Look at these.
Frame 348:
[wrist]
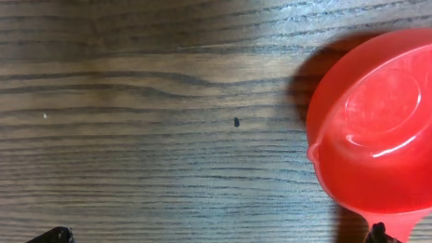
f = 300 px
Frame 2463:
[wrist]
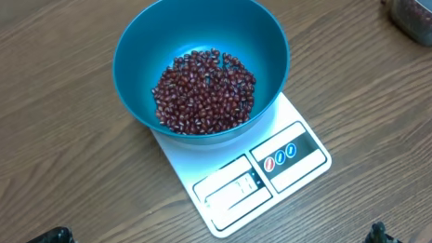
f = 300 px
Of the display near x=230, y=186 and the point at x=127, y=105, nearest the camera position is the point at x=127, y=105.
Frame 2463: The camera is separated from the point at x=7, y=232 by 336 millimeters.
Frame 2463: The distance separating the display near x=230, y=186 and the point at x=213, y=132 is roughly 61 millimeters.
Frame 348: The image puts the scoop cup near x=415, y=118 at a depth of 116 millimeters.
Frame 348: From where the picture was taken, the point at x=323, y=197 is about 139 millimeters away.
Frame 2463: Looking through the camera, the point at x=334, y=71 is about 388 millimeters away.
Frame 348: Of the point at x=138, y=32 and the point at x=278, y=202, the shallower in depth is the point at x=138, y=32.
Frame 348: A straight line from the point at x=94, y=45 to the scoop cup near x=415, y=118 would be 127 millimeters long.
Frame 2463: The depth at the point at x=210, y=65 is 352 millimeters.
